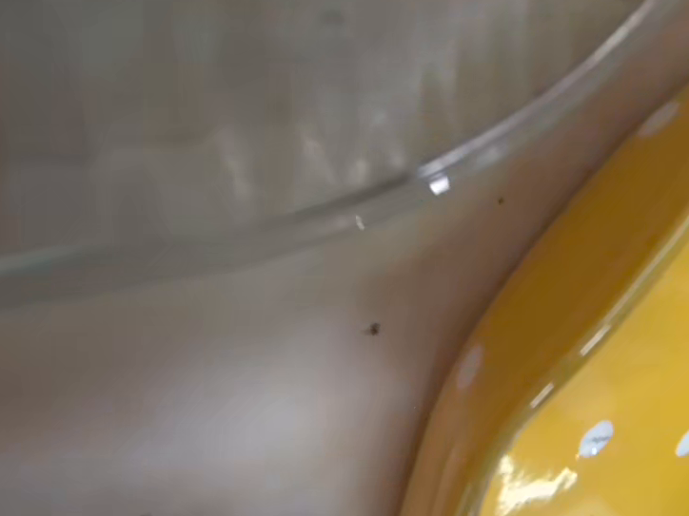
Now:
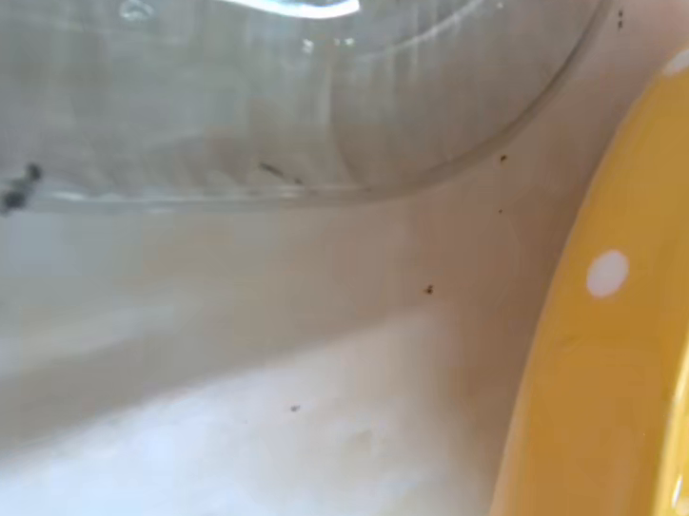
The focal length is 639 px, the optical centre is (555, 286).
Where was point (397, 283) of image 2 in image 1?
[309, 332]
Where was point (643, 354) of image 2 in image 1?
moved
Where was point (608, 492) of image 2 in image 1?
moved
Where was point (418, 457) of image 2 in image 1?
out of view
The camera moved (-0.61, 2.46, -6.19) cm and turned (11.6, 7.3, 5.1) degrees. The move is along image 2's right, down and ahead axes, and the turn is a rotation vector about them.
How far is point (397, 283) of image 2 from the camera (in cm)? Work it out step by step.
Same point in image 1: (309, 332)
Lens distortion: small
Corrected for the turn = (309, 332) rotated by (-11.6, -7.3, -5.1) degrees = (209, 501)
Disparity in y = 501 - 283 = 218 px
Pixels from centre = 501 - 286 = 215 px
Depth = (focal length × move down - pixels from centre × move ahead) / disparity = (639 × 2.46 - 215 × (-6.19)) / 218 = (1571.94 - (-1330.85)) / 218 = 2902.79 / 218 = 13.3 cm
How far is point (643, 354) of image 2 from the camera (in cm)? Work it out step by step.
Same point in image 1: it moved, so can't triangulate
Depth by eye ≈ 8.1 cm
